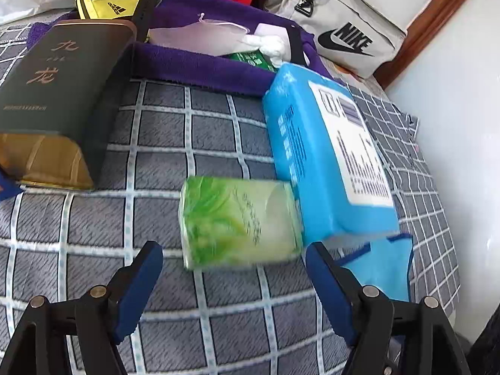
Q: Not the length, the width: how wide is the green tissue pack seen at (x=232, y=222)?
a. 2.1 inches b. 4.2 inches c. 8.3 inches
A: a
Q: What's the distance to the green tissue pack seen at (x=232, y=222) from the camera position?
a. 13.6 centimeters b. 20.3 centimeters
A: a
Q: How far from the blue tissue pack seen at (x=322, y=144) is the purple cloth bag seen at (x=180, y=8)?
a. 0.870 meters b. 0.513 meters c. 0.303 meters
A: c
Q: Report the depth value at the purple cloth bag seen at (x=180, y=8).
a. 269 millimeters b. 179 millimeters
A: a
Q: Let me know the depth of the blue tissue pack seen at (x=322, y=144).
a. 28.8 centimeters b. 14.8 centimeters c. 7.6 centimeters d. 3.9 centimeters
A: b
